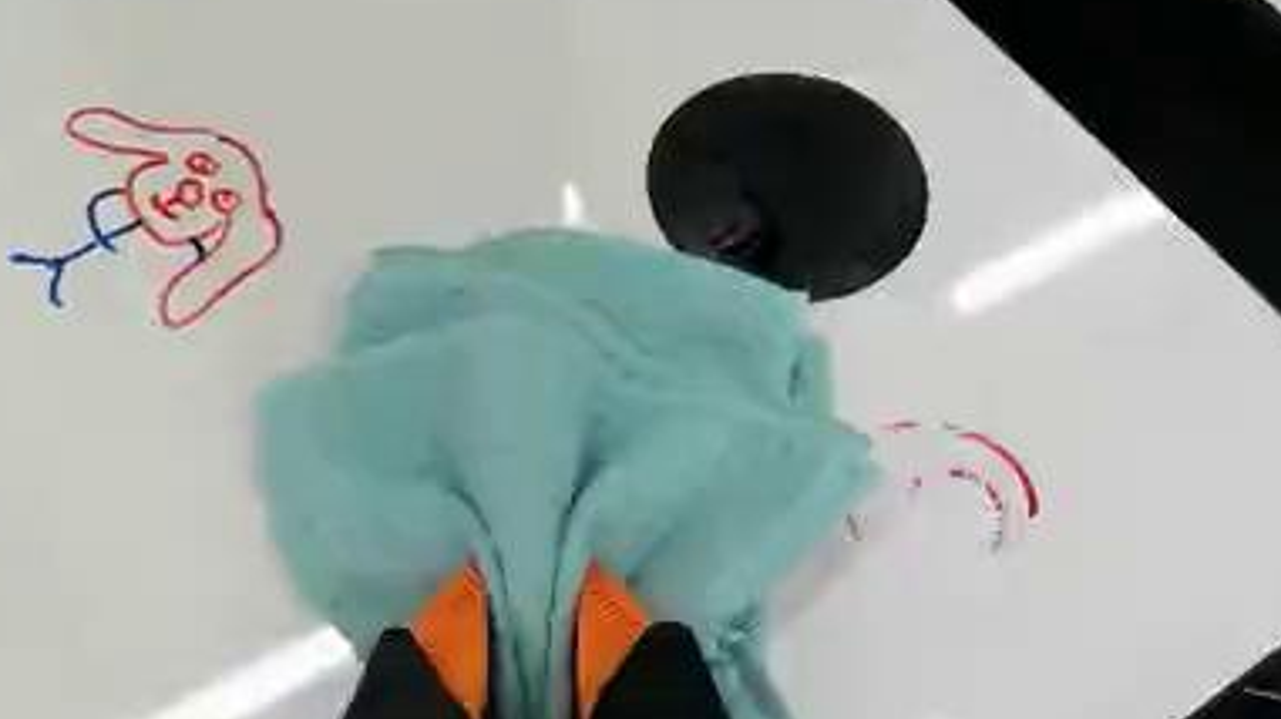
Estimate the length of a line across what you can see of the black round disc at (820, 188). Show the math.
Actual size: about 8.9 cm
Edges: (661, 129), (922, 227)
Size in pixels = sqrt((922 - 661)^2 + (227 - 129)^2) = 279 px
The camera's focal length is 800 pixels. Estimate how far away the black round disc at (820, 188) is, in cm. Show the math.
Depth = focal length * actual size / size in pixels = 800 * 8.9 / 279 = 25.5 cm
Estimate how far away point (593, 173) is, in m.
0.27
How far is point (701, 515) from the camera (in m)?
0.20
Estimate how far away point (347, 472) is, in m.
0.21
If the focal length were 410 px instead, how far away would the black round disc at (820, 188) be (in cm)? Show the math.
Depth = focal length * actual size / size in pixels = 410 * 8.9 / 279 = 13.1 cm
